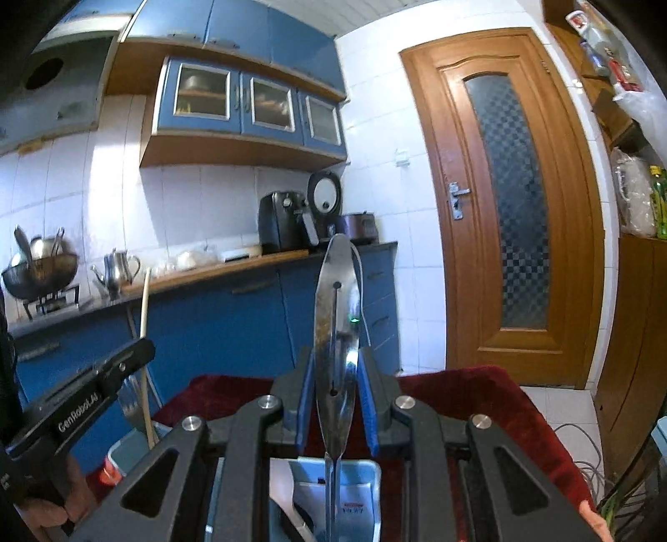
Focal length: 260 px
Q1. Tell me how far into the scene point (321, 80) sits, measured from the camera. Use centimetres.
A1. It's about 108 centimetres away.

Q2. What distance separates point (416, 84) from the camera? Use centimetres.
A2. The depth is 99 centimetres.

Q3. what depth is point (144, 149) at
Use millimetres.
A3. Its depth is about 690 millimetres.

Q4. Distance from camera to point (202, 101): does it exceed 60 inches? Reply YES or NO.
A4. NO

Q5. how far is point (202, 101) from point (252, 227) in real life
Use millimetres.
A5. About 710 millimetres.

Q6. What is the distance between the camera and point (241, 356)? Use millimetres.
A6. The camera is 689 millimetres from point (241, 356).

